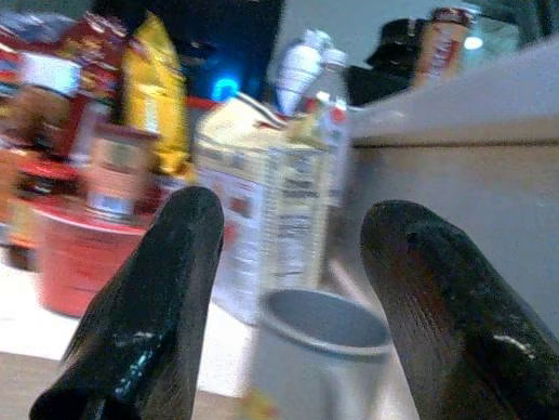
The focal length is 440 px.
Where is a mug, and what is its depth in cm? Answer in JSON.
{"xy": [316, 363], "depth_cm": 21.3}
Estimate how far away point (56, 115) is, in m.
0.471
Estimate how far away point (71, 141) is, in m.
0.478
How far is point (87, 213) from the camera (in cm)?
37.0
